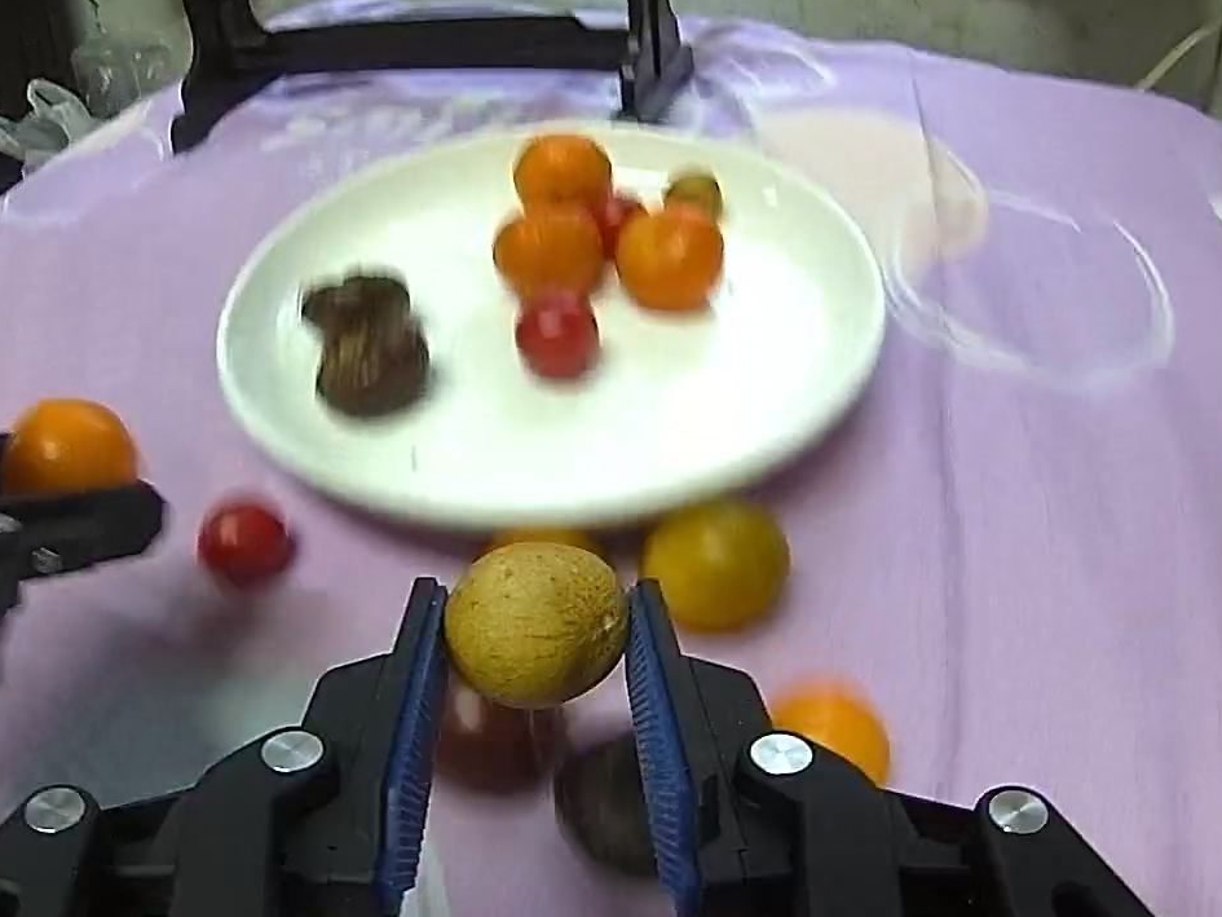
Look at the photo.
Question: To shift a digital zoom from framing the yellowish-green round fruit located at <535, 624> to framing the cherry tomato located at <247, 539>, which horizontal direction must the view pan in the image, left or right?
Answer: Left

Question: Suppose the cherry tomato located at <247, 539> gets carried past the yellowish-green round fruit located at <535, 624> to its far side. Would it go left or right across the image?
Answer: Right

